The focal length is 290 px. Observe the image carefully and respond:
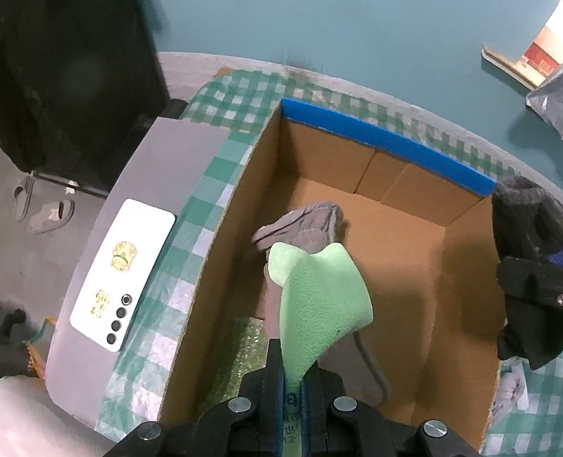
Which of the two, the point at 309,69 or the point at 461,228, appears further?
the point at 309,69

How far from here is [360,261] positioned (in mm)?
300

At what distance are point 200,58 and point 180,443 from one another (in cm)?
110.0

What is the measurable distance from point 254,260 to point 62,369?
0.842 ft

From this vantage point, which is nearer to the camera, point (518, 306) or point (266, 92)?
point (518, 306)

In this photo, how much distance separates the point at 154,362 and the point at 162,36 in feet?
3.429

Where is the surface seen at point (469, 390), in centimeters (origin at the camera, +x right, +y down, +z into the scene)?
(15.4, 12.5, 17.2)

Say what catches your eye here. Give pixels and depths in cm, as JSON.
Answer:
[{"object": "open cardboard box", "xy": [384, 141], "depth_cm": 24.2}, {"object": "black sock", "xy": [527, 222], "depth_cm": 8.8}, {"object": "light green foam-like cloth", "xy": [322, 298], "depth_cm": 10.3}, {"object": "grey sock", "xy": [308, 227], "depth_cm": 24.1}, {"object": "white phone", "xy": [123, 274], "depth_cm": 27.4}]

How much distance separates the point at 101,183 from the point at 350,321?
1.073m

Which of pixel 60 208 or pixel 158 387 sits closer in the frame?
pixel 158 387

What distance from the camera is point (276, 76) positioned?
0.876 meters

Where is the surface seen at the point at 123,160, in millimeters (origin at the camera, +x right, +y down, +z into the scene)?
(-587, -275, 963)

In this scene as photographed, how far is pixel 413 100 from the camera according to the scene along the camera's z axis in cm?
80.4

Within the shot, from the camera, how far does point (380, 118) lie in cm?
82.4

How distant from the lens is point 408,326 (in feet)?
0.900

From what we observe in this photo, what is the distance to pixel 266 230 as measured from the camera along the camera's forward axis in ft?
0.765

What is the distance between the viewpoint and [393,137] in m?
0.234

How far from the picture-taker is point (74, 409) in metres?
0.213
